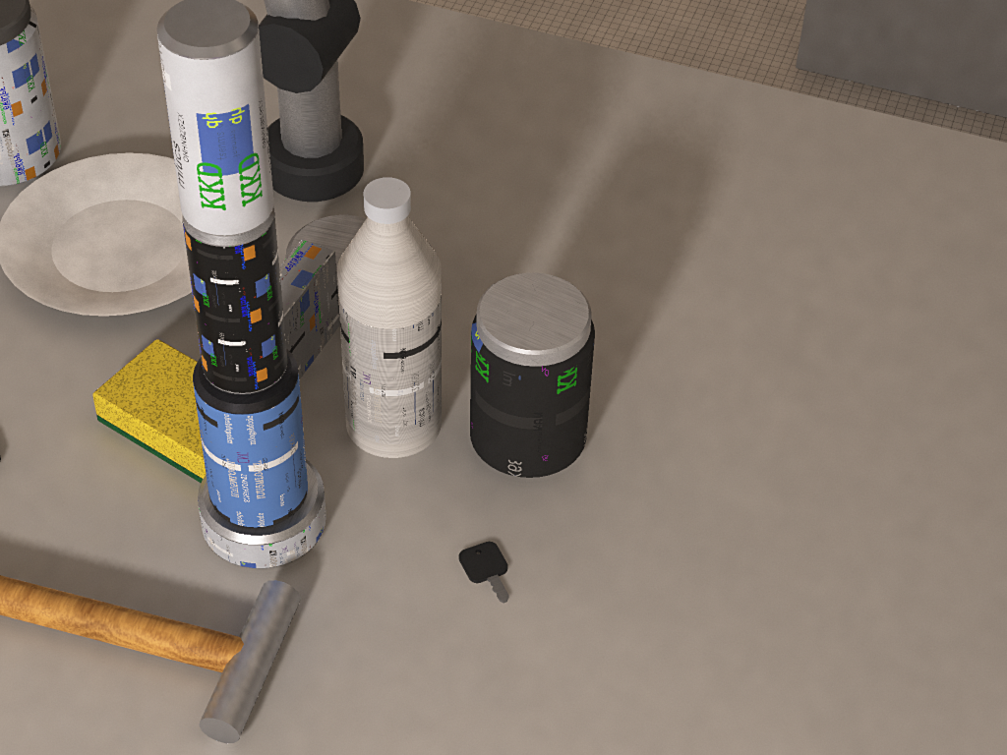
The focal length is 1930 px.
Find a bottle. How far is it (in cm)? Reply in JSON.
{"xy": [390, 327], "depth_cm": 127.1}
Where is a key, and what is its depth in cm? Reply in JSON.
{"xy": [486, 566], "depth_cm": 130.1}
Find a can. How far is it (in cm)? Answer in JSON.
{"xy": [216, 115], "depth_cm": 102.6}
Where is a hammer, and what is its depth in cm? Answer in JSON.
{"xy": [173, 641], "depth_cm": 123.0}
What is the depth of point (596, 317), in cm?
146.7
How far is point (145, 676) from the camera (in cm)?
123.9
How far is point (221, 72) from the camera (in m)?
1.006
